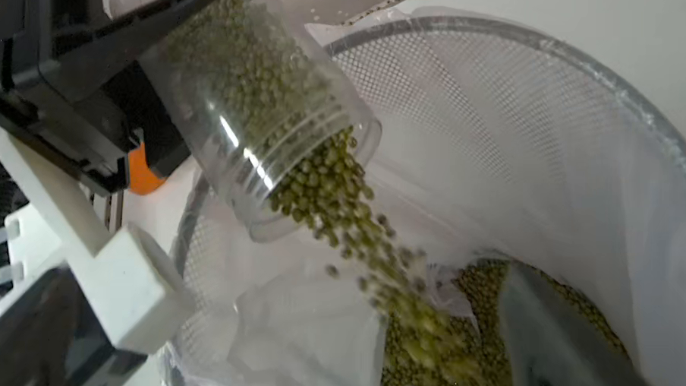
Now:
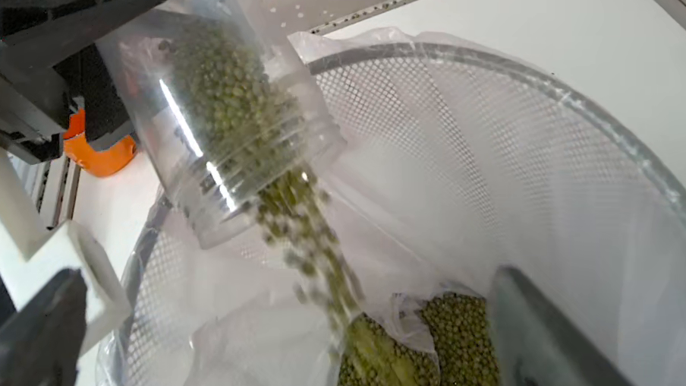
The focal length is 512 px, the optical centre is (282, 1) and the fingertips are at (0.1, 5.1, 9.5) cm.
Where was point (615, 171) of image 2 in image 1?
[601, 107]
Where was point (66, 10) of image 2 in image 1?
[107, 30]
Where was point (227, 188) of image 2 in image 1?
[263, 169]
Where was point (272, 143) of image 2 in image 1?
[300, 124]
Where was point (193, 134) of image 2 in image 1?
[229, 125]
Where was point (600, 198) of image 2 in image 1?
[594, 136]
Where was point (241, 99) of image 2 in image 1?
[267, 90]
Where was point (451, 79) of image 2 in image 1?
[448, 47]
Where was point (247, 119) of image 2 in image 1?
[275, 107]
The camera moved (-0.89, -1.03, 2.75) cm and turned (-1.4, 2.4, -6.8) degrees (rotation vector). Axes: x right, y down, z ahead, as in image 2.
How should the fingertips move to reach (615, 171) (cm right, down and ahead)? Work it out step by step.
In image 1: (601, 107)
Lens distortion: small
With the camera's turn undone = (601, 107) rotated by (1.4, -2.4, 6.8) degrees = (557, 126)
Disparity in x = 557 − 615 = -58 px
Pixels from centre = 557 − 282 = 275 px
Depth = (focal length × move right − pixels from centre × move ahead) / disparity = (512 × (-0.89) − 275 × 2.75) / (-58) = (-455.68 − 756.25) / (-58) = -1211.93 / (-58) = 20.9 cm
Right of the camera ≈ 13.6 cm
Down from the camera ≈ 6.5 cm
Offset = (right, down, depth) − fingertips = (13.6, 6.5, 20.9) − (0.1, 5.1, 9.5) = (13.5, 1.4, 11.4) cm
Between the fingers? no
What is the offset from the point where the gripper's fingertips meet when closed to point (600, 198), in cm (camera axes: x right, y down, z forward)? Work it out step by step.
In image 1: (594, 136)
Lens distortion: small
With the camera's turn undone = (594, 136) rotated by (1.4, -2.4, 6.8) degrees = (547, 153)
Disparity in x = 547 − 600 = -53 px
Pixels from centre = 547 − 282 = 265 px
Depth = (focal length × move right − pixels from centre × move ahead) / disparity = (512 × (-0.89) − 265 × 2.75) / (-53) = (-455.68 − 728.75) / (-53) = -1184.43 / (-53) = 22.3 cm
Right of the camera ≈ 13.9 cm
Down from the camera ≈ 8.0 cm
Offset = (right, down, depth) − fingertips = (13.9, 8.0, 22.3) − (0.1, 5.1, 9.5) = (13.8, 2.9, 12.8) cm
Between the fingers? no
